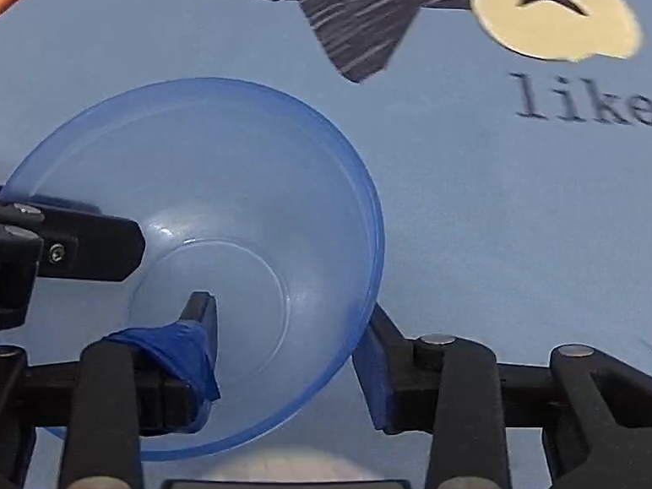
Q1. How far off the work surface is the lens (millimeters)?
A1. 224

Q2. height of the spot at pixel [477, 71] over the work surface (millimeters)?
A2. 0

